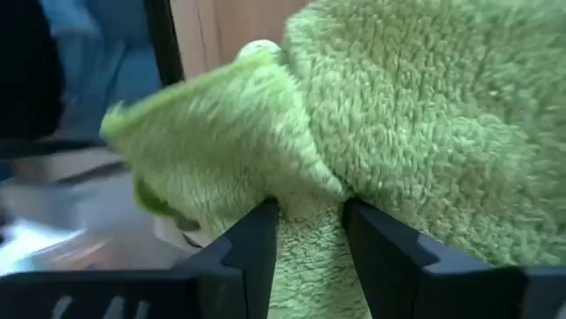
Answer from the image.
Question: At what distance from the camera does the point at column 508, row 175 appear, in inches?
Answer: 3.2 inches.

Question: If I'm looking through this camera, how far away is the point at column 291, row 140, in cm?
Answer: 8.9 centimetres.

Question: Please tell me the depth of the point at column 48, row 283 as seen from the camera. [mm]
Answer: 34 millimetres.

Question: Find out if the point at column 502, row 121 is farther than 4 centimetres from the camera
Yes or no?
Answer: Yes.

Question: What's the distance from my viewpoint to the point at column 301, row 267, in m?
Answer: 0.106 metres.

